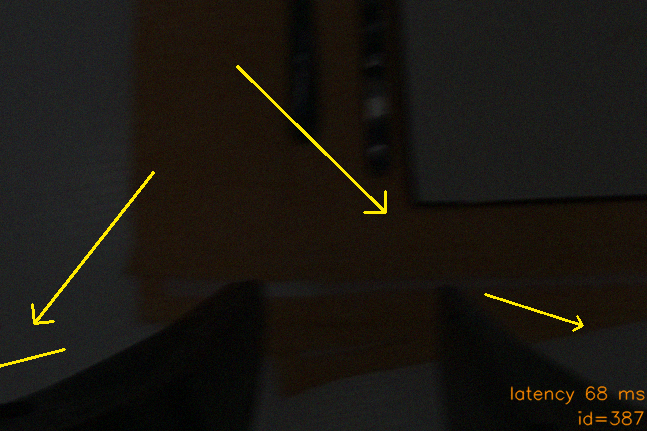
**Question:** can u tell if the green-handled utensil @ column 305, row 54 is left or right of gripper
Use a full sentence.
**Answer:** To center on the green-handled utensil @ column 305, row 54, the arm must translate left.

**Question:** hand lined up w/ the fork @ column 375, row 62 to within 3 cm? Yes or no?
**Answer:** no

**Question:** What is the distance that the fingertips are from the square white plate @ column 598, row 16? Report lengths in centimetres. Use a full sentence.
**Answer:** Distance from the claw tips to the square white plate @ column 598, row 16 is estimated at 25.1 cm.

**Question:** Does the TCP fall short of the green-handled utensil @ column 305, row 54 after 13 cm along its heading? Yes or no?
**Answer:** yes

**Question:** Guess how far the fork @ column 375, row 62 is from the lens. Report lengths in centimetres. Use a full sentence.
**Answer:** The depth of the fork @ column 375, row 62 is 31.3 cm.

